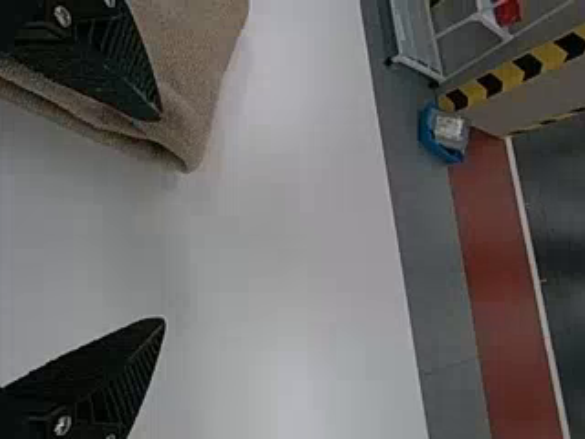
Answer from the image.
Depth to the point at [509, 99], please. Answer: 82.9 in
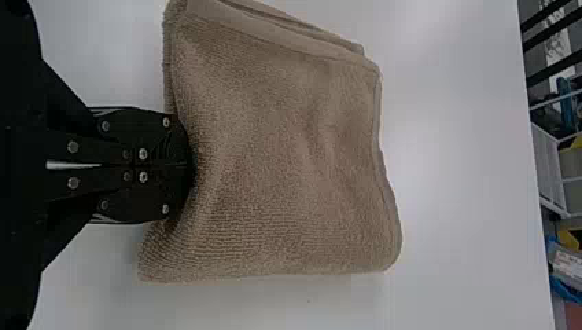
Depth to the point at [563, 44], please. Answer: 106.1 in
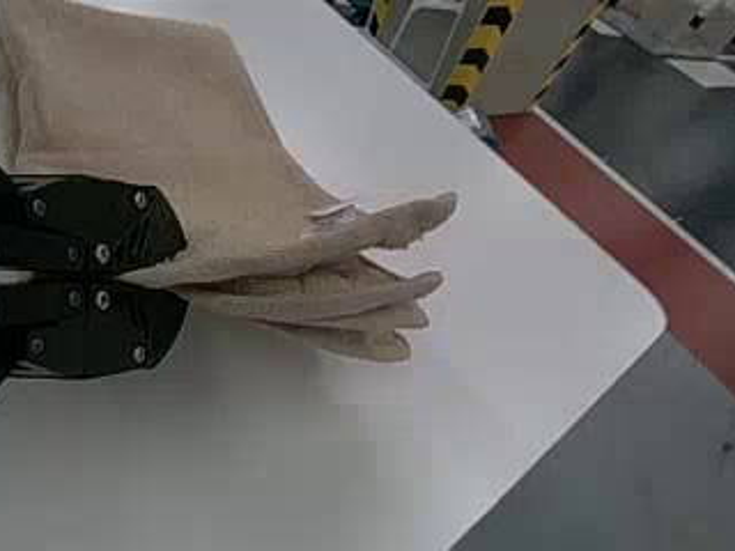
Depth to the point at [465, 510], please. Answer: 10.1 in
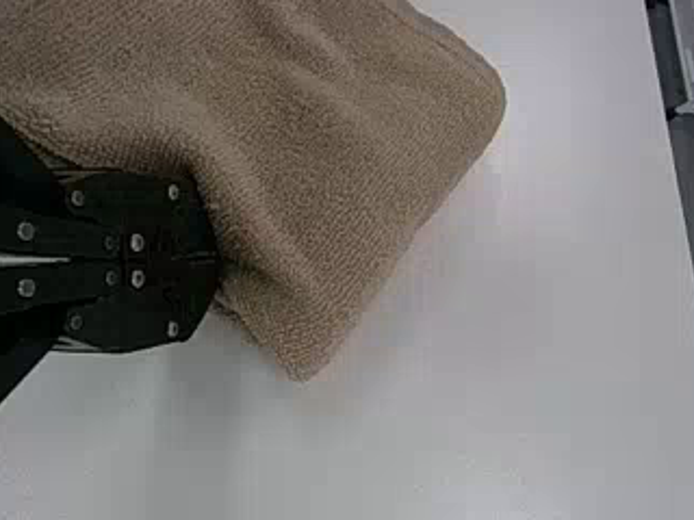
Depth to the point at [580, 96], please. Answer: 12.1 in
